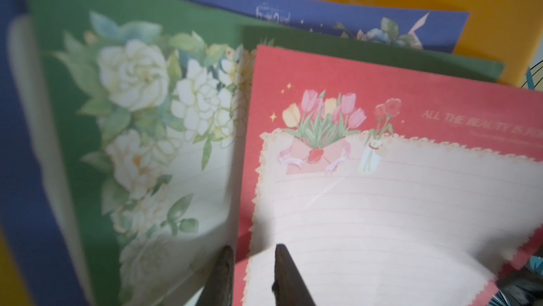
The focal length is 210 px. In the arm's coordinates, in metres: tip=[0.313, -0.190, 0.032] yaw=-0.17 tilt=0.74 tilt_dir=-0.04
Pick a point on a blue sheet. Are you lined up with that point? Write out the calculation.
Blue sheet: at (278, 4)
Going straight down, the gripper lands at: (253, 252)
Error right in the picture ≈ 0.016 m
Error up in the picture ≈ 0.094 m
Picture right, in the arm's axes = (cos(yaw), sin(yaw)) = (cos(-0.17), sin(-0.17)) = (0.986, -0.169)
Picture up, in the arm's axes = (-sin(yaw), cos(yaw)) = (0.169, 0.986)
Move = error right * picture right + error up * picture up = 0.016 * (0.986, -0.169) + 0.094 * (0.169, 0.986) = (0.032, 0.090) m
Goal = tip + move = (0.313, -0.190) + (0.032, 0.090) = (0.345, -0.100) m
Length of the move = sqrt(0.032^2 + 0.090^2) = 0.096 m
Lined up (within 0.02 m)? 0.096 >= 0.02, so no
